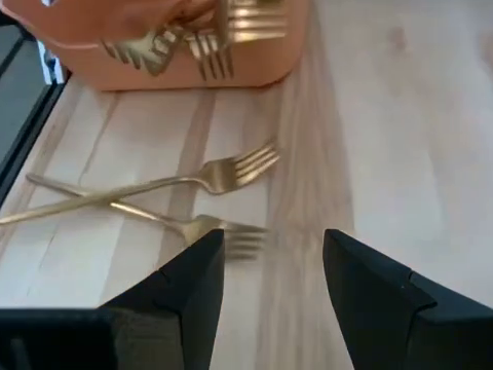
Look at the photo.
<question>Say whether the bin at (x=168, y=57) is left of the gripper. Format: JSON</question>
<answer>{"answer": true}</answer>
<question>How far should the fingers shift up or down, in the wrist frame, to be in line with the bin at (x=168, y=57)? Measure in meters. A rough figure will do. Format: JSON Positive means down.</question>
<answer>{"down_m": -0.06}</answer>
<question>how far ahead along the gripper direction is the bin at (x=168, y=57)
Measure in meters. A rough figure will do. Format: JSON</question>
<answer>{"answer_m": 0.11}</answer>
